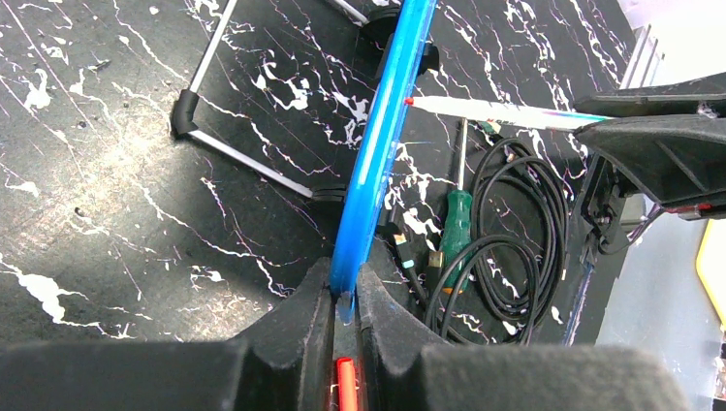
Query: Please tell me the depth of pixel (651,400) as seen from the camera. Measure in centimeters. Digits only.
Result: 3
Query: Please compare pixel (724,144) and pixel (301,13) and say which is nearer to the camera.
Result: pixel (724,144)
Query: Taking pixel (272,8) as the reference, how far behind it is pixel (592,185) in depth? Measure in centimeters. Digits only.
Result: 22
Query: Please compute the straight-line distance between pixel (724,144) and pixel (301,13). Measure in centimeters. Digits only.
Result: 27
